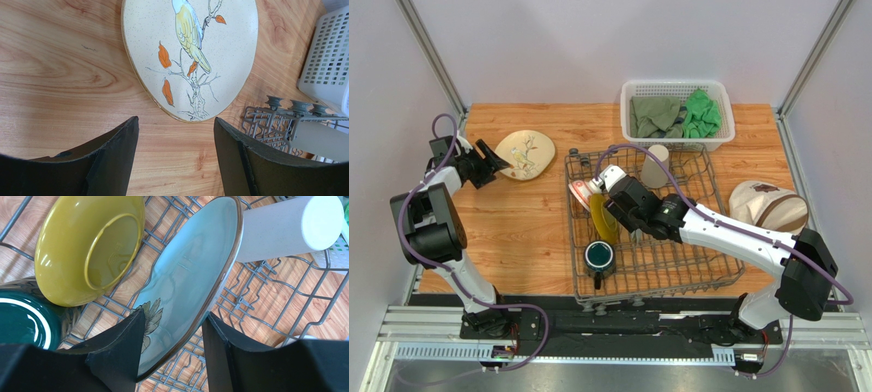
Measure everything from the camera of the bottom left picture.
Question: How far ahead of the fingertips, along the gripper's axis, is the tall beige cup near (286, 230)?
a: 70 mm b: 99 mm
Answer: b: 99 mm

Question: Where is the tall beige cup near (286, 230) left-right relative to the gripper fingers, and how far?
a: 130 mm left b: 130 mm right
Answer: b: 130 mm right

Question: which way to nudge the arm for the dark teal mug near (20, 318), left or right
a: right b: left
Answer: b: left

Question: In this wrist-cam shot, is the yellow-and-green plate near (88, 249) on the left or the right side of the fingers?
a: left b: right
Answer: a: left

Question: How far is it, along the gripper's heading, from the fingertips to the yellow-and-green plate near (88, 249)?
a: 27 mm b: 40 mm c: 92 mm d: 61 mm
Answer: b: 40 mm

